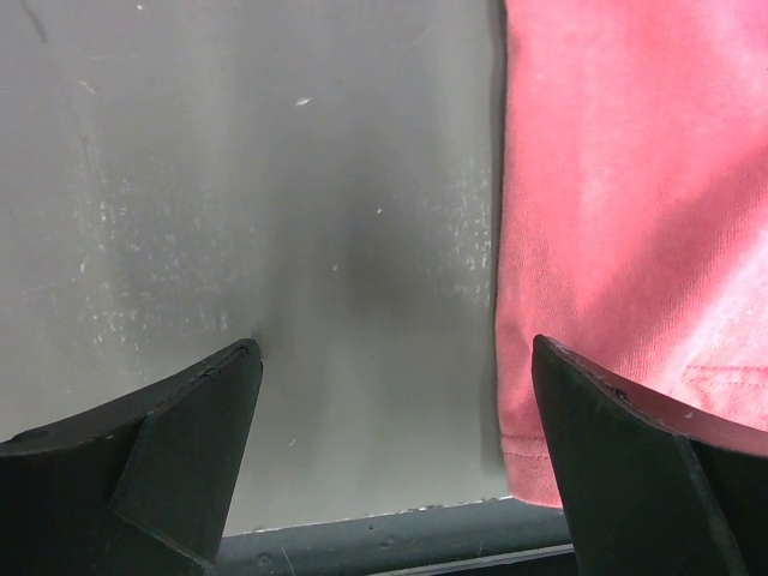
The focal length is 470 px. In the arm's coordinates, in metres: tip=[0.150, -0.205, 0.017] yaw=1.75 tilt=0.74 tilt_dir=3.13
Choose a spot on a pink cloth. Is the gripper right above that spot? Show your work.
Pink cloth: at (633, 261)
Going straight down, the gripper lands at: (389, 343)
Gap right in the picture ≈ 0.079 m
Gap up in the picture ≈ 0.027 m
Picture right, in the arm's axes = (cos(yaw), sin(yaw)) = (cos(1.75), sin(1.75)) = (-0.178, 0.984)
Picture up, in the arm's axes = (-sin(yaw), cos(yaw)) = (-0.984, -0.178)
Move = gap right × picture right + gap up × picture up = 0.079 × (-0.178, 0.984) + 0.027 × (-0.984, -0.178) = (-0.041, 0.073) m
Target = tip + move = (0.150, -0.205) + (-0.041, 0.073) = (0.109, -0.132) m
Length of the move = √((-0.041)² + 0.073²) = 0.084 m
Lined up (within 0.02 m)? 0.084 ≥ 0.02, so no
